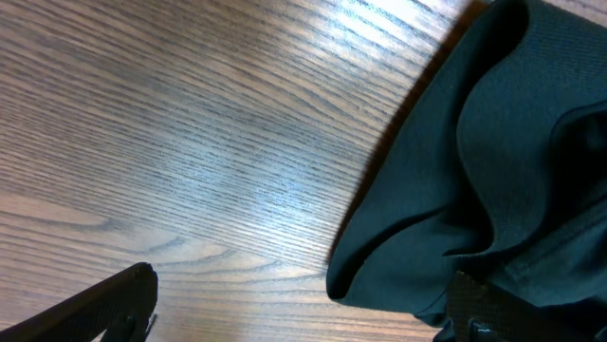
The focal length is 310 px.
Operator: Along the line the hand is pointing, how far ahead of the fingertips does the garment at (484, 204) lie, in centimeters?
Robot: 7.0 cm
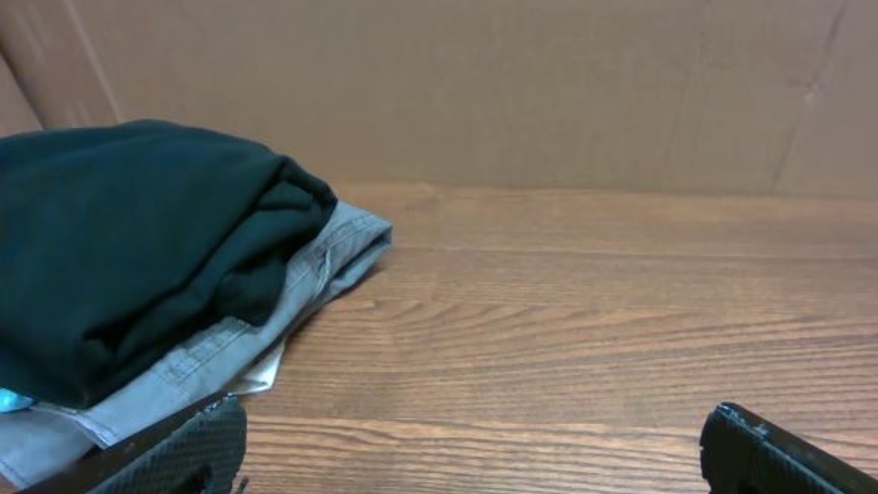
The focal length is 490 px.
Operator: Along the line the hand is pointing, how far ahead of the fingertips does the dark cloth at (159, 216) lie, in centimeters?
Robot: 18.1 cm
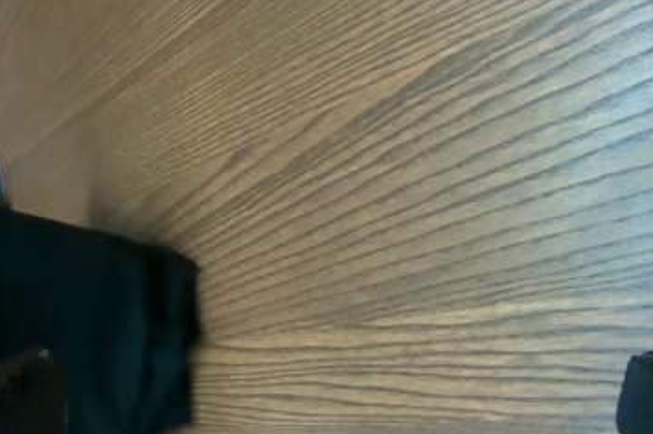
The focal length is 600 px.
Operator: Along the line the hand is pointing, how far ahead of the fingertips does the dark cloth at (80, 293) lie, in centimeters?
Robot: 27.0 cm
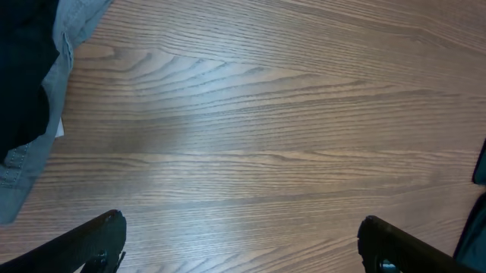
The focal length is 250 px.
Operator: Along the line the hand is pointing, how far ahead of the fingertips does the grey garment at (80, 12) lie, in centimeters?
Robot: 16.9 cm
